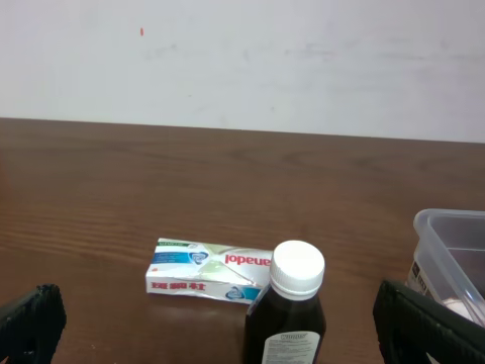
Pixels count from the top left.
Scanning the gripper left-to-right across the camera view, does it line up with the bottle @ (x=287, y=313) before or after crossing where it is now?
after
Which answer, right or left, is the true side of the gripper where the bottle @ (x=287, y=313) sits in the camera view?
right
